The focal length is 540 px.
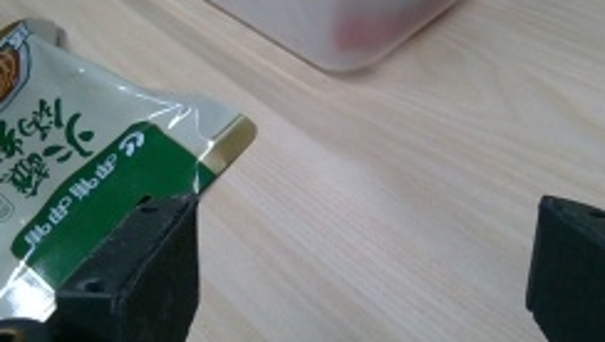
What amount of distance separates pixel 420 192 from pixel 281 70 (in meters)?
0.10

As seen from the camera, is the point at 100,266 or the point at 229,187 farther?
the point at 229,187

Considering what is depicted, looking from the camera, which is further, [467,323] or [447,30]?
[447,30]

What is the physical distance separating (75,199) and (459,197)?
0.15 metres

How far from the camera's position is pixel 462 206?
0.629ft

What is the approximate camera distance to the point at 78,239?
8.07 inches

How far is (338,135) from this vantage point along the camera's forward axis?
22.5 cm

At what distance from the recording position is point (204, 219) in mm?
210

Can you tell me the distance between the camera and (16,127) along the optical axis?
250mm

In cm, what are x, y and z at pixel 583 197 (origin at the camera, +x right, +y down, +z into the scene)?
(9.8, 0.9, 18.5)

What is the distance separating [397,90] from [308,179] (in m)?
0.06

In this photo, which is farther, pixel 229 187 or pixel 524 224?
pixel 229 187

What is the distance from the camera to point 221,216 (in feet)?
0.68

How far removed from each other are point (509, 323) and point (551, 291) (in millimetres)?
78

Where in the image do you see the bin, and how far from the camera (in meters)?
(370,3), 0.212 meters

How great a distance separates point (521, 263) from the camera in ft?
0.57

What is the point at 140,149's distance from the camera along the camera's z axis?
0.733 ft

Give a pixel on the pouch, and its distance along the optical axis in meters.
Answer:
(58, 162), 0.232 meters

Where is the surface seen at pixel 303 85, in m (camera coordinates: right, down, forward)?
(0.001, -0.039, 0.248)
